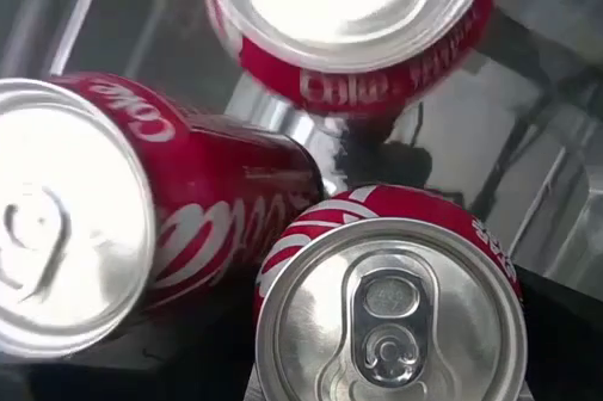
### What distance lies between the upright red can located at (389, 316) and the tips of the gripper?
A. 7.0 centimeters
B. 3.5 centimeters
B

